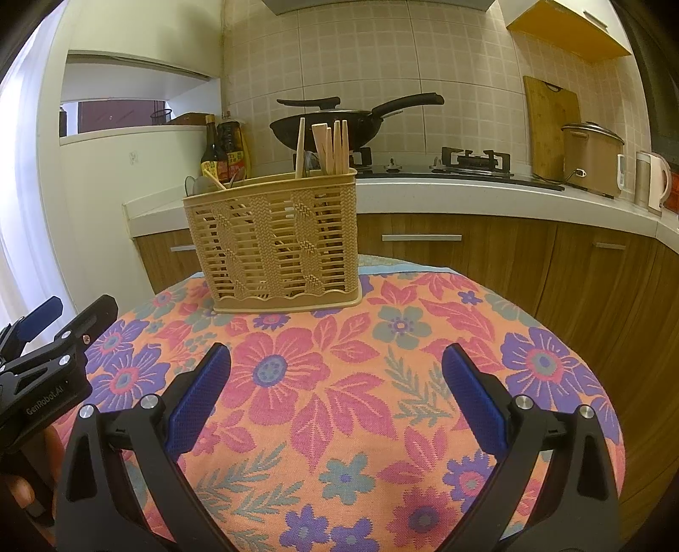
[request] I want to know how far the cloth at (361, 382) is from the spot at (503, 314).
a) 18 cm
b) 9 cm
c) 37 cm
[reply] a
[request] I want to know how far the basket at (276, 242) is from the spot at (224, 294).
a) 10 cm
b) 2 cm
c) 5 cm
[reply] a
[request] I want to know how far the spot at (422, 362) is from the spot at (537, 306).
a) 33 cm
b) 46 cm
[reply] b
[request] I want to know how far the spot at (332, 154) is from the spot at (205, 407).
a) 21 cm
b) 44 cm
c) 92 cm
[reply] a
[request] Looking at this photo, what's the depth of the basket at (276, 242)?
a) 15 cm
b) 26 cm
[reply] b
[request] Can you tell how far the cloth at (361, 382) is from the camera?
a) 20 cm
b) 29 cm
c) 42 cm
d) 14 cm
[reply] a
[request] which of the spot at (537, 306) and the spot at (503, 314) does the camera see from farther away
a) the spot at (503, 314)
b) the spot at (537, 306)
[reply] b
[request] Okay, the spot at (205, 407) versus the spot at (332, 154): which one's closer to the camera?
a) the spot at (332, 154)
b) the spot at (205, 407)
[reply] b
